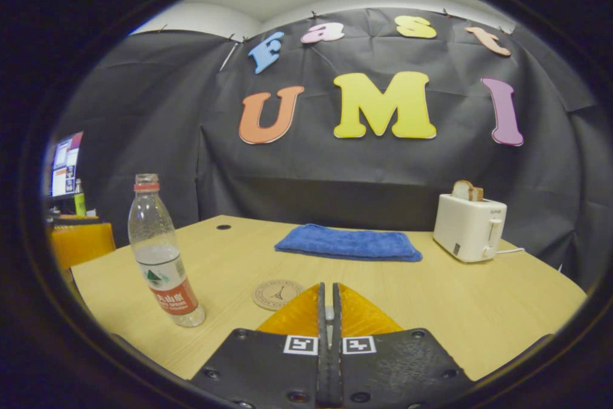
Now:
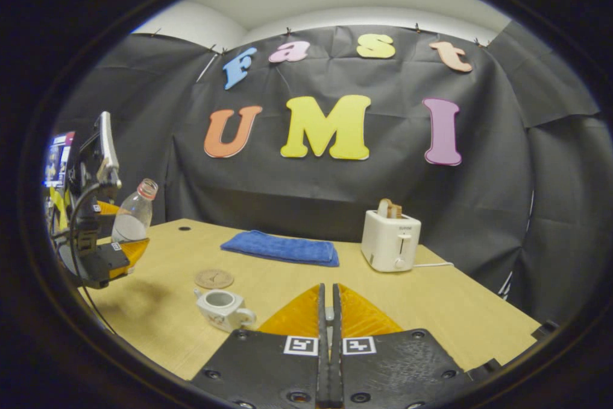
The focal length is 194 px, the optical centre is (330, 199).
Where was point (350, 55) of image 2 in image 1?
[391, 35]
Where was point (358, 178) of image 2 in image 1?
[427, 159]
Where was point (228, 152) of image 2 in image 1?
[270, 137]
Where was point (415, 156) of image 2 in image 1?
[483, 135]
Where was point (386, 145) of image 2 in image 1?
[451, 123]
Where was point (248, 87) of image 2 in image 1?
[282, 69]
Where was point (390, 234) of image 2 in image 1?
[481, 220]
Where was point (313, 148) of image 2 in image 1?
[372, 127]
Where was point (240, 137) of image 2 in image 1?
[282, 119]
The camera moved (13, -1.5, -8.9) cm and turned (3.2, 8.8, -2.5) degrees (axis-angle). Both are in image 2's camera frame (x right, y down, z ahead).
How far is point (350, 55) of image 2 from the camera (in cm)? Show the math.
Same point in image 1: (391, 35)
Lens distortion: too large to triangulate
Estimated depth ≈ 70.7 cm
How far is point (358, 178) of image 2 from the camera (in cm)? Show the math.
Same point in image 1: (427, 159)
Lens distortion: too large to triangulate
Estimated depth ≈ 71.1 cm
